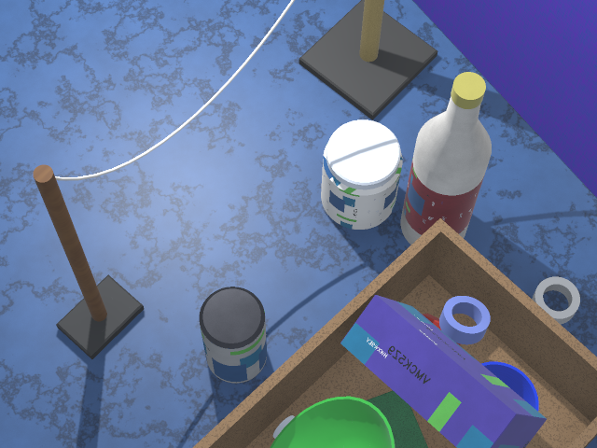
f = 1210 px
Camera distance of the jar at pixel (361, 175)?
Approximately 1.28 m.
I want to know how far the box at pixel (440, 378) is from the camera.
Approximately 1.13 m.
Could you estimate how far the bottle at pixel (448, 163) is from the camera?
Approximately 1.19 m.
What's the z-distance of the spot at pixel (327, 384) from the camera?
Approximately 1.30 m.
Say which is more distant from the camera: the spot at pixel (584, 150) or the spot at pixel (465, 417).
The spot at pixel (584, 150).
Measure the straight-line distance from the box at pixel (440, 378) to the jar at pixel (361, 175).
Approximately 0.26 m.
